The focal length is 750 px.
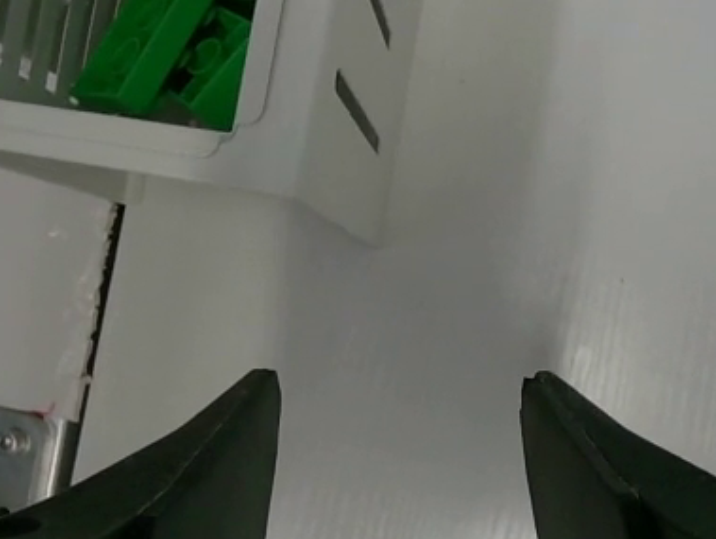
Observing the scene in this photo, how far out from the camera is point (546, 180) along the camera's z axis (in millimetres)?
280

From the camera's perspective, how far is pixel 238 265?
30.0cm

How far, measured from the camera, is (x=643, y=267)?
27.1cm

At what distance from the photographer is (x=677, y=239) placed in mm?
269

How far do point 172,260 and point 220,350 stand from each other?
0.136 feet

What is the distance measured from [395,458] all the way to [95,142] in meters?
0.166

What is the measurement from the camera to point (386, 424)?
0.934 feet

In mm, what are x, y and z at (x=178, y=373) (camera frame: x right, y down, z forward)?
(-71, 42, 301)

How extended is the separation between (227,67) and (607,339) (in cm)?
16.4

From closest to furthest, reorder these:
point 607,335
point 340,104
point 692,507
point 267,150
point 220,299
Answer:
point 692,507
point 267,150
point 340,104
point 607,335
point 220,299

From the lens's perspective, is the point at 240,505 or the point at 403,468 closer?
the point at 240,505

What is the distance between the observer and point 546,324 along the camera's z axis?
27.6 cm

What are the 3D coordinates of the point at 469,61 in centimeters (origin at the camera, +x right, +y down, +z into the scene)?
(4.3, -8.1, 28.8)

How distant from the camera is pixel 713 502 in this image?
3.21 inches

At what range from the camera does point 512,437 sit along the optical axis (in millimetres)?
275

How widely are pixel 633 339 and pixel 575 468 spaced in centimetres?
17.9

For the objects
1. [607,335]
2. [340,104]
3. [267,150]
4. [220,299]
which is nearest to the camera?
[267,150]

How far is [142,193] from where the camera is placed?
1.012ft

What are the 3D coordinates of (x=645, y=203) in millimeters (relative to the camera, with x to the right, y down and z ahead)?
(108, -25, 272)

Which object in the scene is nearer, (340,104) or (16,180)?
(340,104)

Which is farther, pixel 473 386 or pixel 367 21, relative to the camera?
pixel 473 386

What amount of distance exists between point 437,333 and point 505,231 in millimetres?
47

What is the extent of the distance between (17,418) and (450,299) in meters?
0.178
